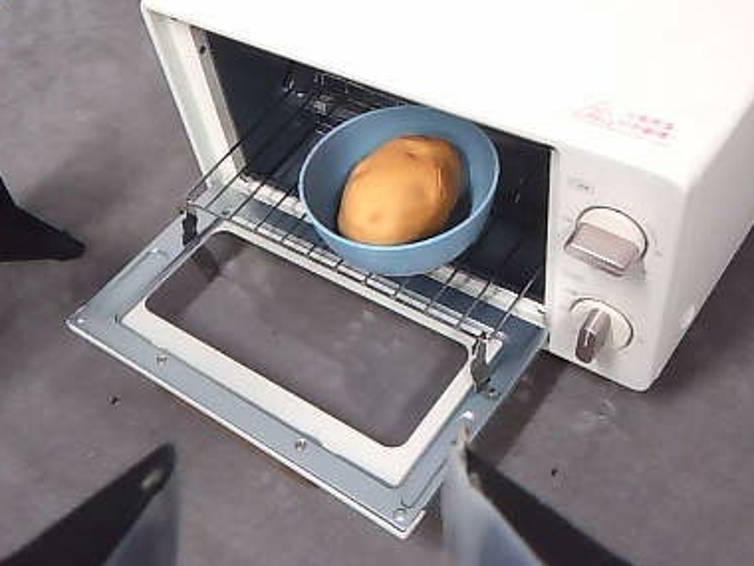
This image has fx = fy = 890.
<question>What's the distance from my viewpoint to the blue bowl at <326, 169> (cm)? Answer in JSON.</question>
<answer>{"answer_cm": 55.7}</answer>
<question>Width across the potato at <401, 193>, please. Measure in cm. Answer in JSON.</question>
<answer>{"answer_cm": 7.1}</answer>
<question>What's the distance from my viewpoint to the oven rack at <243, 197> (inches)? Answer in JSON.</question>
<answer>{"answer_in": 26.8}</answer>
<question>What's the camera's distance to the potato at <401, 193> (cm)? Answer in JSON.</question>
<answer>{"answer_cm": 51.6}</answer>
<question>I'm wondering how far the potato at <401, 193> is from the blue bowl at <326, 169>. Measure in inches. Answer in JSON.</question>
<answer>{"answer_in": 2.5}</answer>
